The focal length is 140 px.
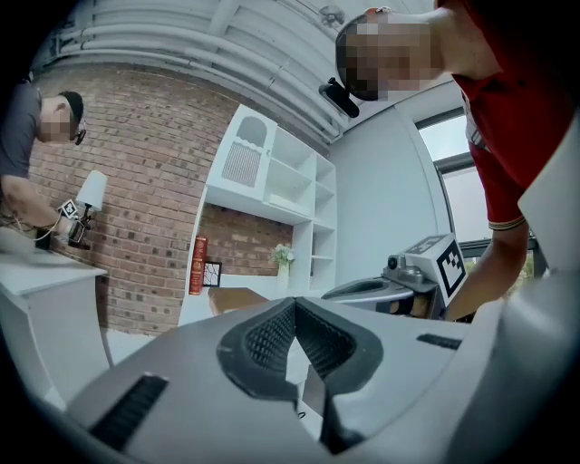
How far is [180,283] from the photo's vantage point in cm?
67.9

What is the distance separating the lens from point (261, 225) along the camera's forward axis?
1.062 m

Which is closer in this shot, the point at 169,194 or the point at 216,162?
the point at 216,162

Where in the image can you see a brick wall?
(136,163)

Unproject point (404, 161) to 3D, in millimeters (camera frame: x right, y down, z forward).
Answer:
(1048, -644, 967)

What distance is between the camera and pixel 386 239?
1036 millimetres

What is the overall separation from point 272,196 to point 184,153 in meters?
0.726

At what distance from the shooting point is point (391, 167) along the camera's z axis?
106.1cm

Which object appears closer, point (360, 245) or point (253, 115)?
point (253, 115)

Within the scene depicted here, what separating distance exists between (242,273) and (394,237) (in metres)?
1.239

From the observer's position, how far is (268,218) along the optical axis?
110.7 centimetres

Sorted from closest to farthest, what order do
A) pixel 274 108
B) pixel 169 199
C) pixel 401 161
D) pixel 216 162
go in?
pixel 216 162 < pixel 169 199 < pixel 401 161 < pixel 274 108

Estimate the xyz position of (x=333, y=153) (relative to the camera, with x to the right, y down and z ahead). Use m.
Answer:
(0.584, -1.060, 1.672)

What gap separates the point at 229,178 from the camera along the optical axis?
0.640 meters

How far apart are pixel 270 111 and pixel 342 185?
118.8 centimetres

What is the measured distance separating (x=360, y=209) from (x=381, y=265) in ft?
1.861

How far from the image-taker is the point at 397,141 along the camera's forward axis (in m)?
1.019

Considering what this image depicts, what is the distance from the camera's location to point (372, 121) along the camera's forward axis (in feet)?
4.050
